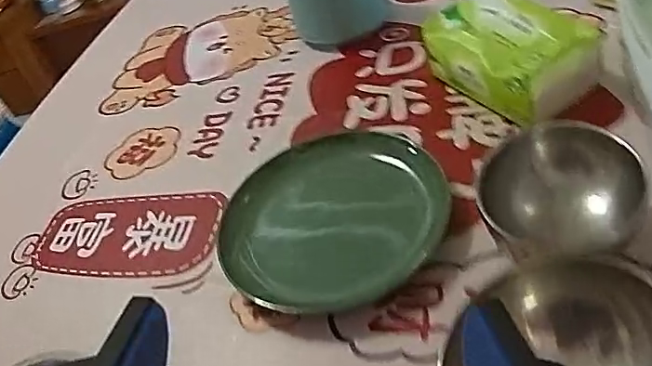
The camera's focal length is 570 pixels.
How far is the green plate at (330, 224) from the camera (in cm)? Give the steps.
Physical size ≈ 17.5 cm
Edges: (219, 256), (449, 192)
Size in the image = √((449 − 219)² + (256 − 192)²) = 239 px
Depth = focal length × physical size ÷ size in the image = 570 × 17.5 ÷ 239 = 41.7 cm
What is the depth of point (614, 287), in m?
0.25
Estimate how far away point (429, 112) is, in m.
0.49
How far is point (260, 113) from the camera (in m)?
0.57
